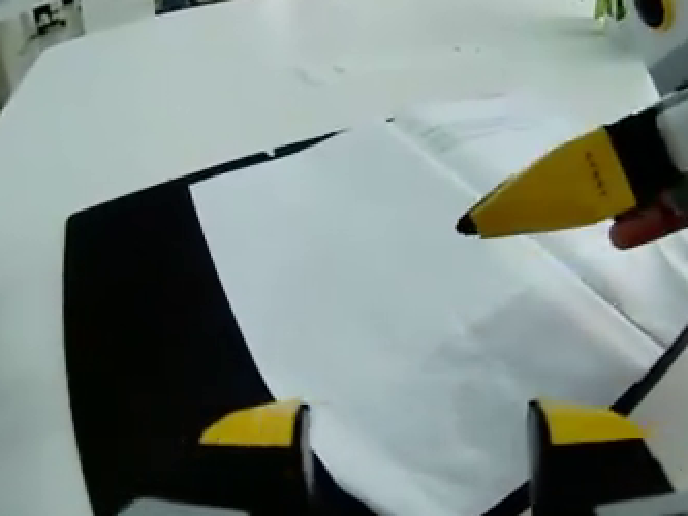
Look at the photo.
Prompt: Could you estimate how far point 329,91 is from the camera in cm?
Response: 45.3

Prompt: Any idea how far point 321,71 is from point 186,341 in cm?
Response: 38.8

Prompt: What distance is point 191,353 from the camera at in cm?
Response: 22.2

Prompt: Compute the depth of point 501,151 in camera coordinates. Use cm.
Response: 34.0

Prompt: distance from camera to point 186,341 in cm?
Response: 22.7

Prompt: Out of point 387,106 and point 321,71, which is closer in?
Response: point 387,106

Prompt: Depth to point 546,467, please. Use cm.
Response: 8.0

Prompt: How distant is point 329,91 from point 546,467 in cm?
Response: 44.2

